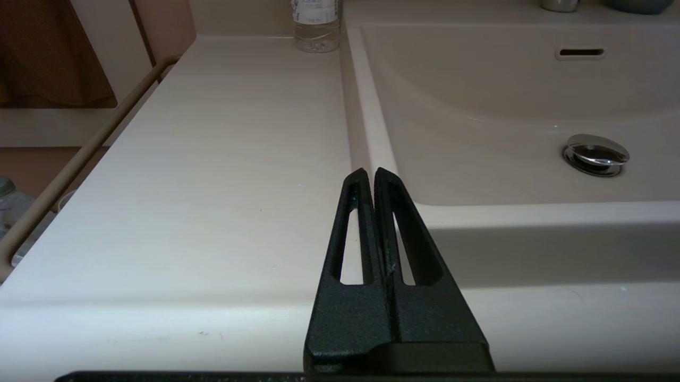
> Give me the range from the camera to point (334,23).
Approximately 47.9 cm
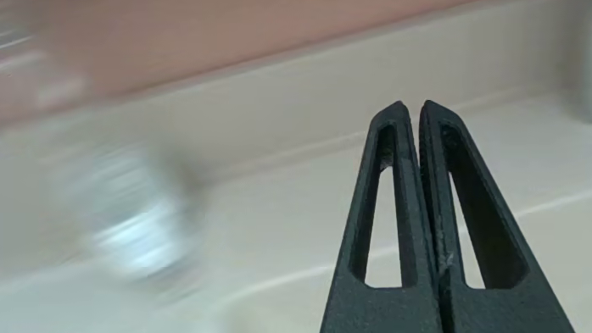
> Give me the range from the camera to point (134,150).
Approximately 37.7 cm
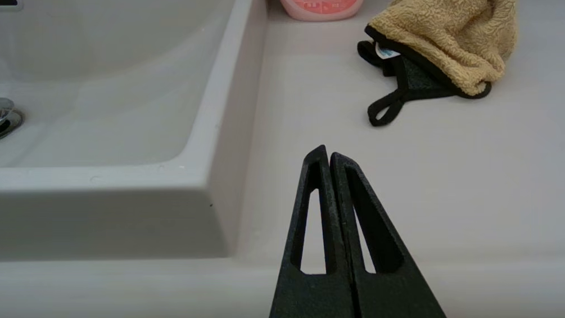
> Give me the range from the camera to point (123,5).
Approximately 40.4 cm
